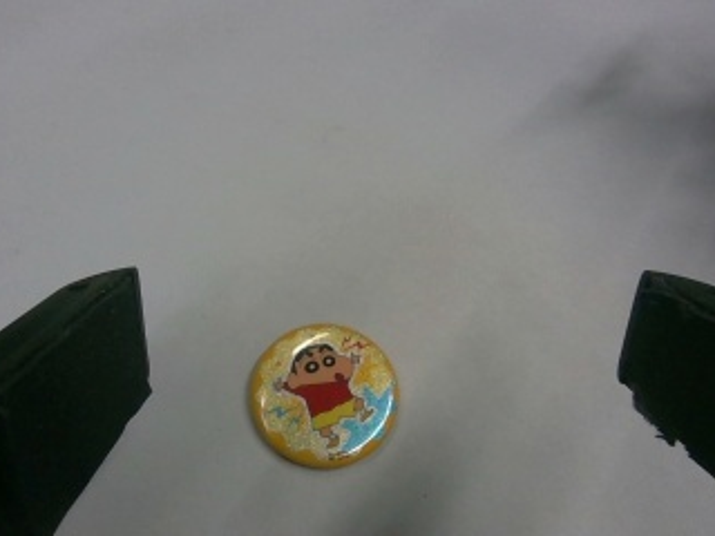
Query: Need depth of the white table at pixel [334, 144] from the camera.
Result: 221 mm
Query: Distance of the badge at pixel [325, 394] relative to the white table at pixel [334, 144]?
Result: 121 mm
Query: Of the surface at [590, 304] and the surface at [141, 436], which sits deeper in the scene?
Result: the surface at [590, 304]
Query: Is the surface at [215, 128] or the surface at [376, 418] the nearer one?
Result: the surface at [376, 418]
